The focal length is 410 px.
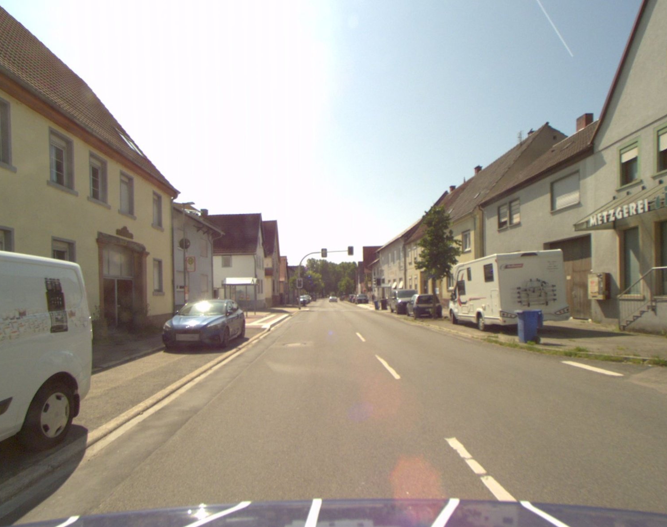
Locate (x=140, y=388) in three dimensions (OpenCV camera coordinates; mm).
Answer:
(-3536, 2285, 7064)

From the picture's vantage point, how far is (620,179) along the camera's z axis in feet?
50.8

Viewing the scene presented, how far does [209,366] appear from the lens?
942cm

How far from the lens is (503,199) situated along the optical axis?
24529 mm

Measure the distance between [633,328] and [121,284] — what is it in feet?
57.5

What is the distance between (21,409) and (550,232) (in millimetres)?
21204

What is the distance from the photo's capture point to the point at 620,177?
15.5m

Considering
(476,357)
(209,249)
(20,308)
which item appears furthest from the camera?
(209,249)

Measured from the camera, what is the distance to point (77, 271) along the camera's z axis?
12.0m

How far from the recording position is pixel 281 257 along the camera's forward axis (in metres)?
63.5

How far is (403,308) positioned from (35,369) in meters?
27.1

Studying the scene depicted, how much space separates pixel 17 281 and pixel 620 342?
1380 centimetres

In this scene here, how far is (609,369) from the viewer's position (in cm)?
824

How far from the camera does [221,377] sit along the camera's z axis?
323 inches

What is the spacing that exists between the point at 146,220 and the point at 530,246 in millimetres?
18721

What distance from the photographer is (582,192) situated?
17796 millimetres

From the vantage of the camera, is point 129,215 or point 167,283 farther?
point 167,283

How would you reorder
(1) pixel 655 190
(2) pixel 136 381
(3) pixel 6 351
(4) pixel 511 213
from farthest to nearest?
(4) pixel 511 213, (1) pixel 655 190, (2) pixel 136 381, (3) pixel 6 351

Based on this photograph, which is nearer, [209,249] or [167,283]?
[167,283]

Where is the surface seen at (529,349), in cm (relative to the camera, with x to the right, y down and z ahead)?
(497, 221, 1040)

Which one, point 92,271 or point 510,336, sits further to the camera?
point 510,336

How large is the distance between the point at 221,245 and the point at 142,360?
111 ft

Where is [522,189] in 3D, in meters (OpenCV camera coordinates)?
(9.93, -3.80, 22.31)
